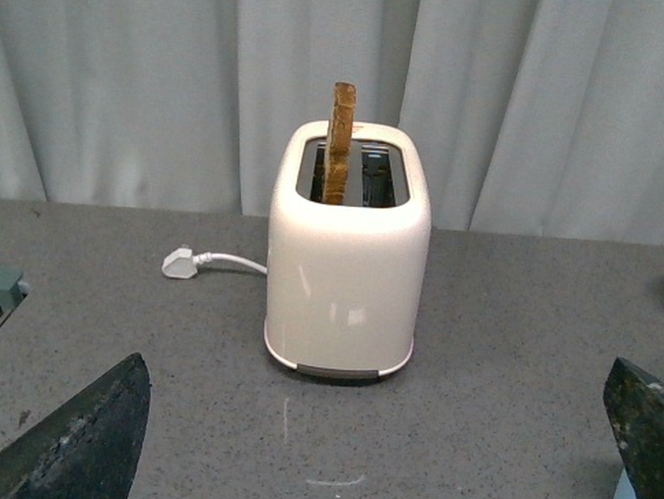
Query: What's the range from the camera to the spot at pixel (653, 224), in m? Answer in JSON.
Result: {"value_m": 0.713}
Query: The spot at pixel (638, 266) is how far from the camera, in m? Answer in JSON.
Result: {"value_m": 0.684}
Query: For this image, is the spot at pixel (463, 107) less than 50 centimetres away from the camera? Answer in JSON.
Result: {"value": false}
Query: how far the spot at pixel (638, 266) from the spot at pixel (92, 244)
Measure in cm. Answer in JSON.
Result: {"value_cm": 67.2}
